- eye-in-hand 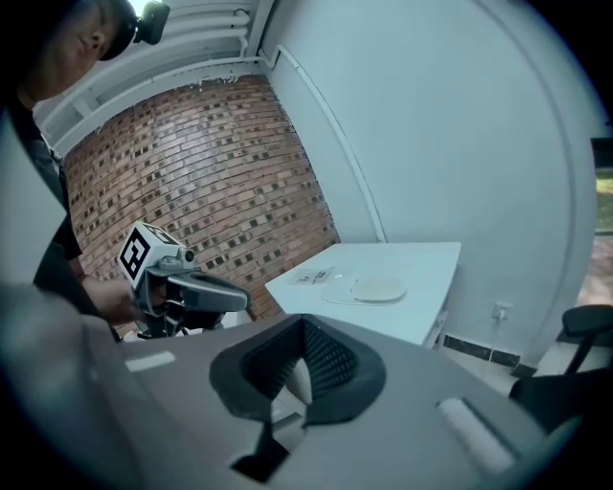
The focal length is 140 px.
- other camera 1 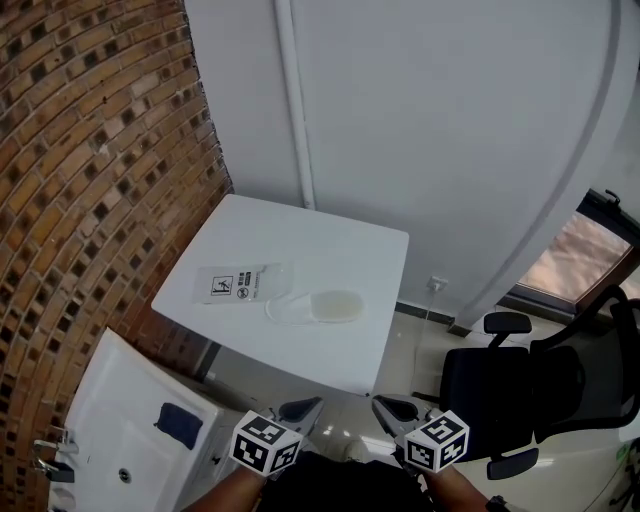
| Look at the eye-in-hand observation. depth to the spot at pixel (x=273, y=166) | 952 mm. |
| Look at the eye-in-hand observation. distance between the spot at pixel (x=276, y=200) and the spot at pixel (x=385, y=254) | 753 mm. |
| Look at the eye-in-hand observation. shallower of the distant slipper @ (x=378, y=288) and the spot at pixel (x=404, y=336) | The spot at pixel (x=404, y=336). |
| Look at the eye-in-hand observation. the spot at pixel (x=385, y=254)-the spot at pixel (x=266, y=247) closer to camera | The spot at pixel (x=385, y=254). |
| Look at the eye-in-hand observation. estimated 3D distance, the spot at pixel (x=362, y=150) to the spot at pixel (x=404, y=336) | 827 mm. |
